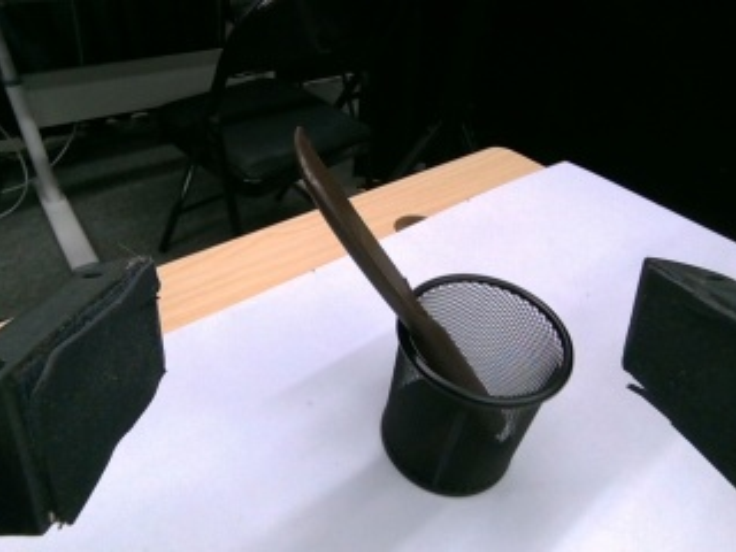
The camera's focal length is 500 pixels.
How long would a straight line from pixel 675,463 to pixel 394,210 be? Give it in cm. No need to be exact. My estimate is 35 centimeters.
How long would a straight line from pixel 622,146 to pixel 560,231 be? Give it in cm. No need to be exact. My estimate is 85 centimeters.
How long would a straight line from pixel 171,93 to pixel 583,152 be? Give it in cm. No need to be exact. My estimate is 123 centimeters.
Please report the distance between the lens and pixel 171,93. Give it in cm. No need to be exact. Around 156 centimeters.
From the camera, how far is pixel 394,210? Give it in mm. 553 millimeters.
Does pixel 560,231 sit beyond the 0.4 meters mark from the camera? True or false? true
